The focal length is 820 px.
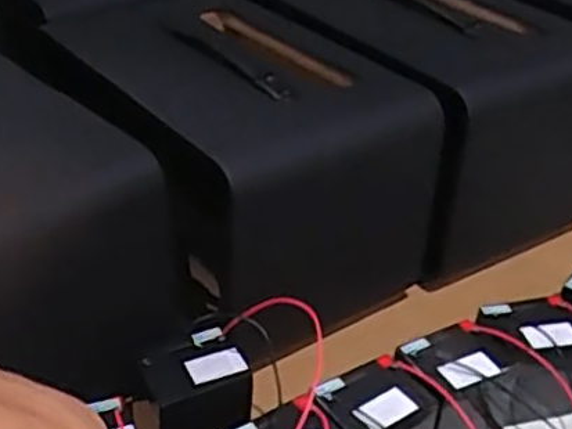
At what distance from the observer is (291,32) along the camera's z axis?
1046 millimetres

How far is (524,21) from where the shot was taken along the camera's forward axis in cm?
108.9

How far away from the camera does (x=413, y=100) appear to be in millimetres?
831

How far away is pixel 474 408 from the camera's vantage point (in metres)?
0.800

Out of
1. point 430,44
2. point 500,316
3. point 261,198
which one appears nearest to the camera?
point 261,198

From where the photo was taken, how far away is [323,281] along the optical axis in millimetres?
859

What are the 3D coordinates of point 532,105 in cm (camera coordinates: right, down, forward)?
(26.0, -11.5, 88.9)

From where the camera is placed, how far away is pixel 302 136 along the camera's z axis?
0.764 metres

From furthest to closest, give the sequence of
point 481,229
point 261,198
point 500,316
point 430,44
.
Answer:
point 430,44, point 481,229, point 500,316, point 261,198

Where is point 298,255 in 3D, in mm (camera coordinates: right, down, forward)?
(12, 40, 806)

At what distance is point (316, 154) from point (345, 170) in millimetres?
32

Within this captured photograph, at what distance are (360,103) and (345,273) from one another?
7.00 inches

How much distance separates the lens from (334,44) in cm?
104.4

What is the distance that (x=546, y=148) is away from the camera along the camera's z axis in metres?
0.940

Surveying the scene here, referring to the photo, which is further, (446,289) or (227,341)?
(446,289)

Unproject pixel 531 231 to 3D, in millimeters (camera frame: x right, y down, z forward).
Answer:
(300, 21, 1036)

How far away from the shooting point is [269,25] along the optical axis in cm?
104.2

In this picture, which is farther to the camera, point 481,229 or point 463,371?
point 481,229

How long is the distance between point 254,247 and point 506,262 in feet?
1.304

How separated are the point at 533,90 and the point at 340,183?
258mm

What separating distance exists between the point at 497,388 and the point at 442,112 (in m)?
0.271

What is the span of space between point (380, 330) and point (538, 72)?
0.328 meters

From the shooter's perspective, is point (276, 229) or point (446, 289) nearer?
point (276, 229)
